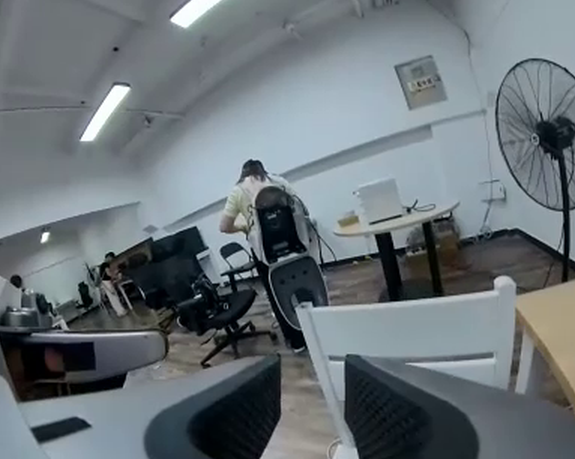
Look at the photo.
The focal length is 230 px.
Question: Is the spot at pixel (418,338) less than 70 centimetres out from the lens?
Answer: yes

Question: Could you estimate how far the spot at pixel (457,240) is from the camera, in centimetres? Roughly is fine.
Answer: Somewhere near 221 centimetres.

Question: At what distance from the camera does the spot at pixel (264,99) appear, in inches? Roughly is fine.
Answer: It's 121 inches away.

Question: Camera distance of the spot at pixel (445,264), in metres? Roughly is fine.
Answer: Depth: 2.06 metres.

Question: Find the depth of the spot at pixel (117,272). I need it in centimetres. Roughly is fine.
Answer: Maybe 557 centimetres.

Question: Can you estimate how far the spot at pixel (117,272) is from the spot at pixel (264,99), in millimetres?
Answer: Close to 5874 millimetres.

